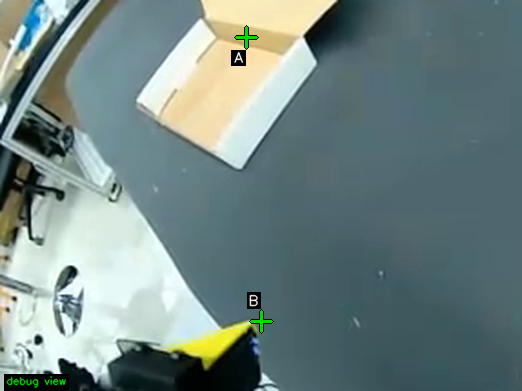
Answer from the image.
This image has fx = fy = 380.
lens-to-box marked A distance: 448 mm
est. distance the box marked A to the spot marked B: 327 mm
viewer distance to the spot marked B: 325 mm
